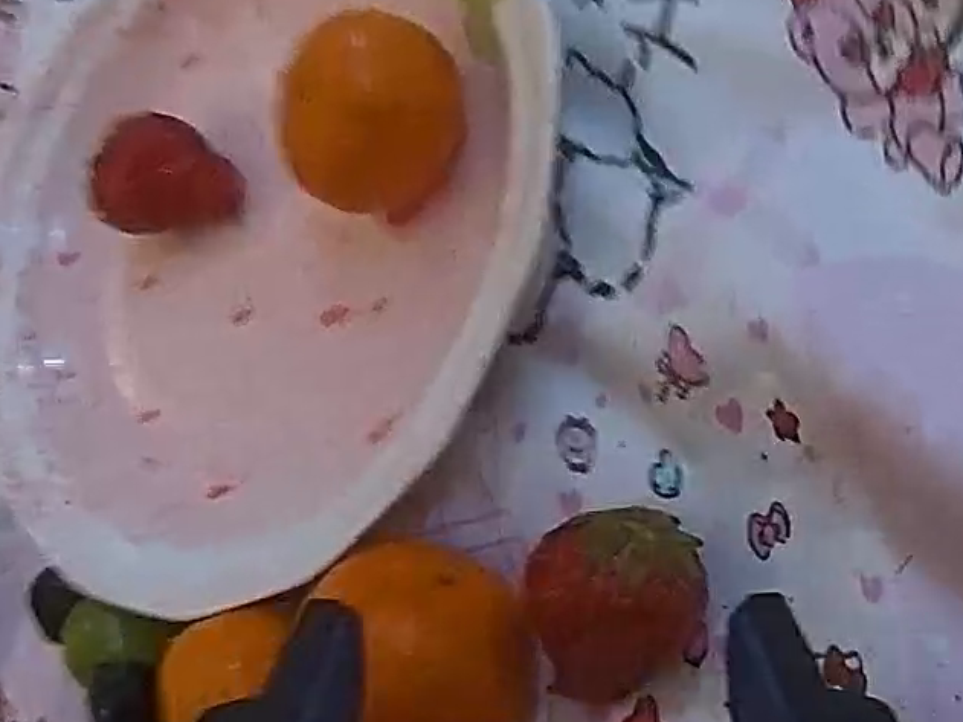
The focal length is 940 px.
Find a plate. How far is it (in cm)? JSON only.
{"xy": [219, 498], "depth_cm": 22.1}
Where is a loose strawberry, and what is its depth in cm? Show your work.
Location: (618, 600)
Edge pixels: (533, 633), (703, 567)
Size in pixels = √((703 − 533)² + (633 − 567)²) = 182 px
Real size ≈ 3.1 cm
Distance = focal length × real size / size in pixels = 940 × 3.1 / 182 = 16.0 cm
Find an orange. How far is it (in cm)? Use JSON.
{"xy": [432, 651], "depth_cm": 15.7}
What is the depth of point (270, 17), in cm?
24.5
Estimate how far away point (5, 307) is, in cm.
25.4
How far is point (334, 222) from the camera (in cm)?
22.4
